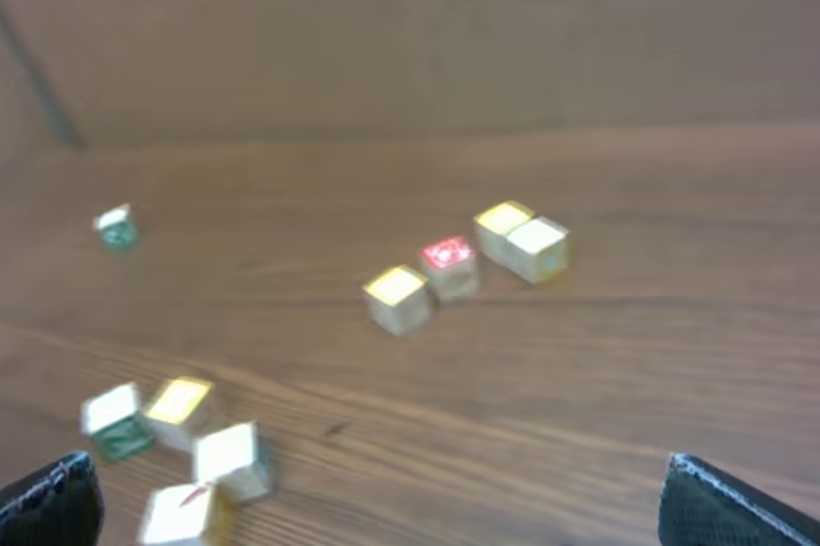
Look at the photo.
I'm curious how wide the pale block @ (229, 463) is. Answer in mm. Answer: 38mm
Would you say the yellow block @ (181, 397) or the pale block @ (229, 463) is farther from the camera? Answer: the yellow block
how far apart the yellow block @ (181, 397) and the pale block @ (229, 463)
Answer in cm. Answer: 7.1cm
